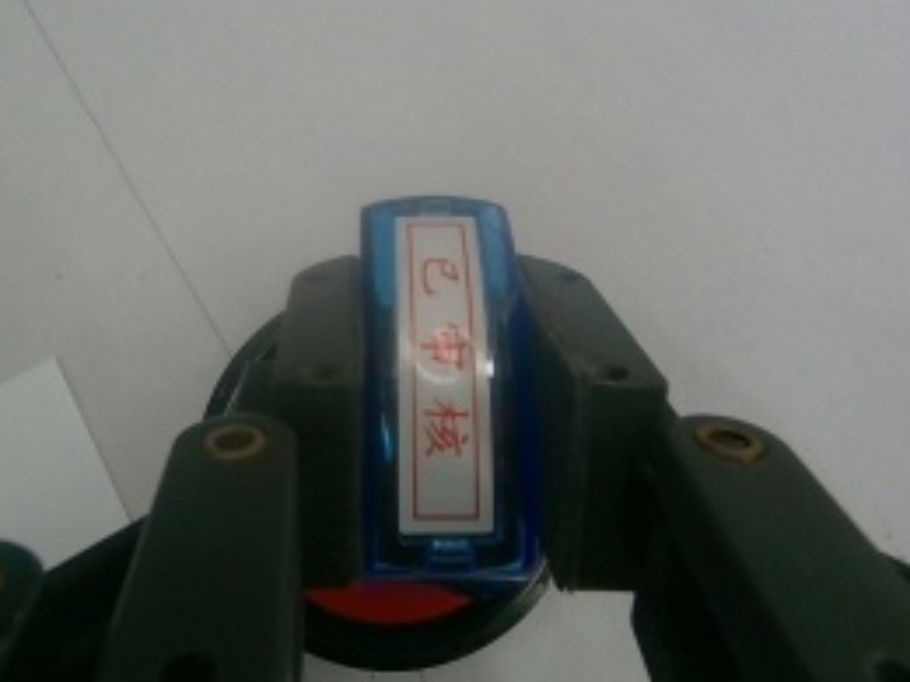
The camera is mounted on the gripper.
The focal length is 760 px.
The estimated width of the white label at x=446, y=480 is 1.0 cm.
In the real world, the longest dimension of the white label at x=446, y=480 is about 3.8 cm.
